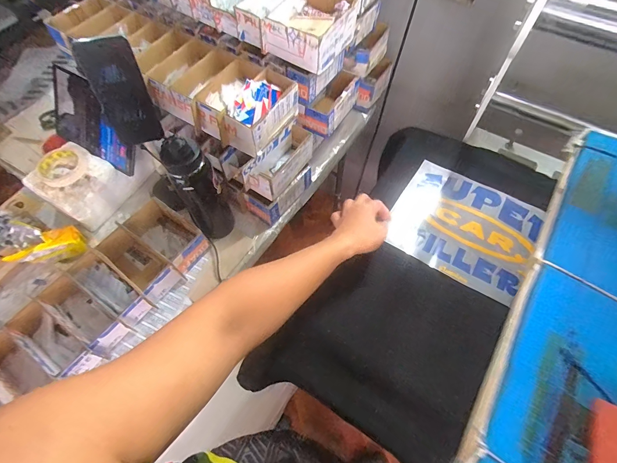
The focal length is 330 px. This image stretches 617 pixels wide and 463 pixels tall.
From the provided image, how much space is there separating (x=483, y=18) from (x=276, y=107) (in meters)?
0.560

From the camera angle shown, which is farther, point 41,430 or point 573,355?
point 573,355

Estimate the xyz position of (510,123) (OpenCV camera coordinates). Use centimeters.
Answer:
(50.9, -27.4, 83.1)

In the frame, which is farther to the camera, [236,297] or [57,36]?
[57,36]

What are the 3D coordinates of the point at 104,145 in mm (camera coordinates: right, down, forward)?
(-463, -195, 748)

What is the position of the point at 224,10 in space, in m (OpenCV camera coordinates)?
(-0.176, -0.460, 0.686)

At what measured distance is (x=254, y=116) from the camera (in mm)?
656

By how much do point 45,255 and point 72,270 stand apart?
7.8 centimetres

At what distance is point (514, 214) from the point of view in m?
0.631

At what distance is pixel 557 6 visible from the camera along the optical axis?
0.421 m

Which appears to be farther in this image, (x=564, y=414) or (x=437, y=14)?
(x=437, y=14)

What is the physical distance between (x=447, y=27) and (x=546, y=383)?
81.2 centimetres

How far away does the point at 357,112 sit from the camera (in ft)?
3.090

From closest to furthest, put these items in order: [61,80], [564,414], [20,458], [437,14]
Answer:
1. [20,458]
2. [564,414]
3. [61,80]
4. [437,14]

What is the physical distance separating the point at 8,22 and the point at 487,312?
178.6 cm

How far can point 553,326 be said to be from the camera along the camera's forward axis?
40.5 centimetres

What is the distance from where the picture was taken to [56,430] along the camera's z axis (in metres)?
0.190

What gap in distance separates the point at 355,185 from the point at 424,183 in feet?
1.701

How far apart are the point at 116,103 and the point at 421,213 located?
0.572 meters

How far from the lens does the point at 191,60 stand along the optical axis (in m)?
0.773

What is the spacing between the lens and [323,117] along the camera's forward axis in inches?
29.48

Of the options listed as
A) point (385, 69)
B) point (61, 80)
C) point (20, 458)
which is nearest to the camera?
point (20, 458)

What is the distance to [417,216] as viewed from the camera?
640 millimetres
